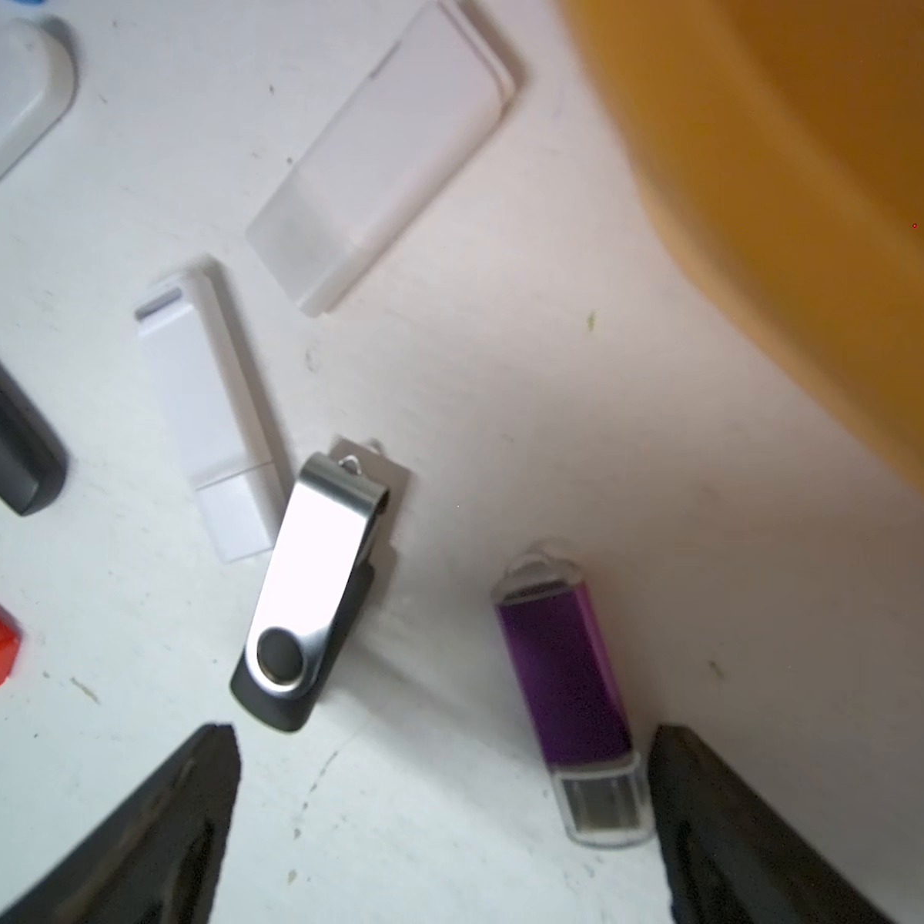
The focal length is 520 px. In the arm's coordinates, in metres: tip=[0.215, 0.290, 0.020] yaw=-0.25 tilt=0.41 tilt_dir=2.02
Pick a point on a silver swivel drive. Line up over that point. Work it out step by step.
Silver swivel drive: at (322, 560)
Going straight down, the gripper lands at: (447, 711)
Error right in the image ≈ -0.023 m
Error up in the image ≈ 0.031 m
Image right, in the arm's axes = (cos(yaw), sin(yaw)) = (cos(-0.25), sin(-0.25)) = (0.969, -0.247)
Image up, in the arm's axes = (-sin(yaw), cos(yaw)) = (0.247, 0.969)
Move = error right × image right + error up × image up = -0.023 × (0.969, -0.247) + 0.031 × (0.247, 0.969) = (-0.015, 0.036) m
Goal = tip + move = (0.215, 0.290) + (-0.015, 0.036) = (0.200, 0.326) m
Length of the move = √((-0.015)² + 0.036²) = 0.039 m
Lined up already (within 0.02 m)? 0.039 ≥ 0.02, so no
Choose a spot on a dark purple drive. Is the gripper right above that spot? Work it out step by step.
Dark purple drive: at (560, 671)
Going straight down, the gripper lands at: (447, 711)
Error right in the image ≈ 0.022 m
Error up in the image ≈ 0.016 m
Image right, in the arm's axes = (cos(yaw), sin(yaw)) = (cos(-0.25), sin(-0.25)) = (0.969, -0.247)
Image up, in the arm's axes = (-sin(yaw), cos(yaw)) = (0.247, 0.969)
Move = error right × image right + error up × image up = 0.022 × (0.969, -0.247) + 0.016 × (0.247, 0.969) = (0.025, 0.010) m
Goal = tip + move = (0.215, 0.290) + (0.025, 0.010) = (0.240, 0.300) m
Length of the move = √(0.025² + 0.010²) = 0.027 m
Lined up (within 0.02 m)? 0.027 ≥ 0.02, so no
